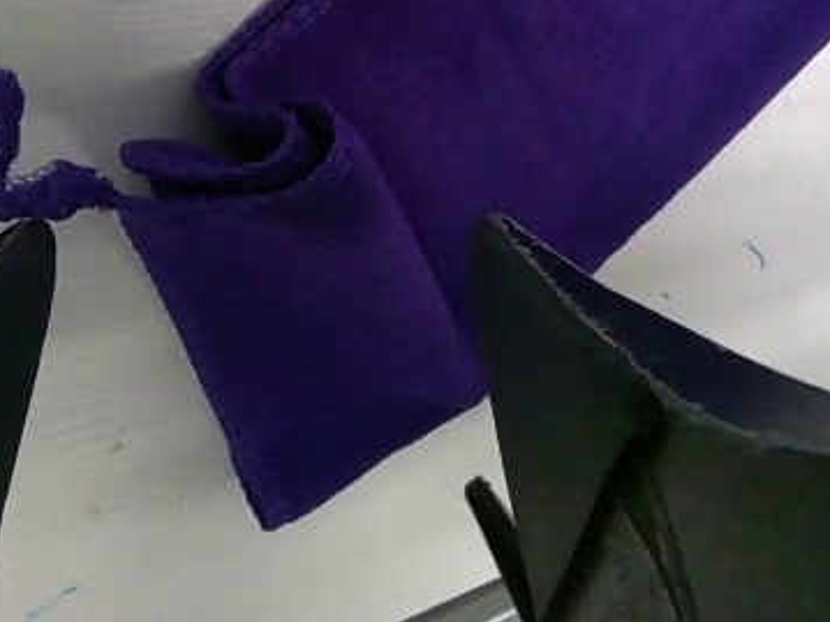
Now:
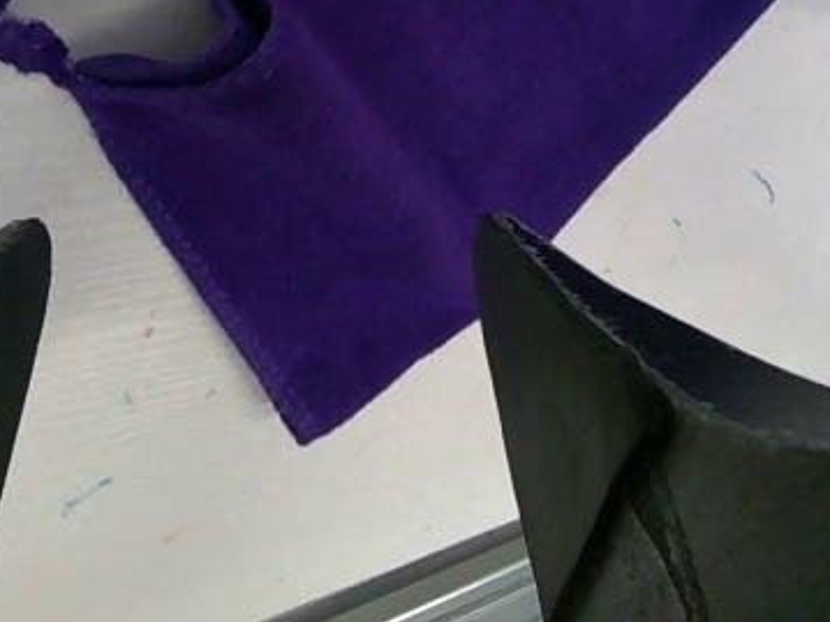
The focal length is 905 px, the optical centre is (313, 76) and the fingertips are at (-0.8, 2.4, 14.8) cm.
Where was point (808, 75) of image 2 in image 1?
[807, 147]
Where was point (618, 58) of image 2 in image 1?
[618, 153]
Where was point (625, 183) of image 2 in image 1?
[619, 267]
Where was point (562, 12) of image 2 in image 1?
[564, 112]
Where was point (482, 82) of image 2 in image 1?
[475, 185]
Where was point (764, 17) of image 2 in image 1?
[769, 105]
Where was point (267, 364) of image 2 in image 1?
[246, 442]
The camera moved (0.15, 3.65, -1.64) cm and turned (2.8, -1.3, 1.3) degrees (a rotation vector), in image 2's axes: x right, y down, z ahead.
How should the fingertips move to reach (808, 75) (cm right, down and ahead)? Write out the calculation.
In image 1: (807, 147)
Lens distortion: small
Corrected for the turn = (807, 147) rotated by (-2.8, 1.3, -1.3) degrees = (838, 181)
Disparity in y = 181 − 75 = 106 px
Pixels from centre = 181 − 76 = 105 px
Depth = (focal length × move down − pixels from centre × move ahead) / disparity = (905 × 3.65 − 105 × (-1.64)) / 106 = (3303.25 − (-172.2)) / 106 = 3475.45 / 106 = 32.8 cm
Right of the camera ≈ 18.2 cm
Down from the camera ≈ -0.1 cm
Offset = (right, down, depth) − fingertips = (18.2, -0.1, 32.8) − (-0.8, 2.4, 14.8) = (19.0, -2.5, 18.0) cm
Between the fingers? no
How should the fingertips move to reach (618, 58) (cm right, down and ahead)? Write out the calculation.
In image 1: (618, 153)
Lens distortion: small
Corrected for the turn = (618, 153) rotated by (-2.8, 1.3, -1.3) degrees = (645, 191)
Disparity in y = 191 − 58 = 133 px
Pixels from centre = 191 − 76 = 115 px
Depth = (focal length × move down − pixels from centre × move ahead) / disparity = (905 × 3.65 − 115 × (-1.64)) / 133 = (3303.25 − (-188.6)) / 133 = 3491.85 / 133 = 26.3 cm
Right of the camera = (x − centre x) × depth / focal length = (618 − 313) × 26.3 / 905 = 8.9 cm
Down from the camera = (y − centre y) × depth / focal length = (58 − 76) × 26.3 / 905 = -0.5 cm
Offset = (right, down, depth) − fingertips = (8.9, -0.5, 26.3) − (-0.8, 2.4, 14.8) = (9.7, -2.9, 11.5) cm
Between the fingers? no
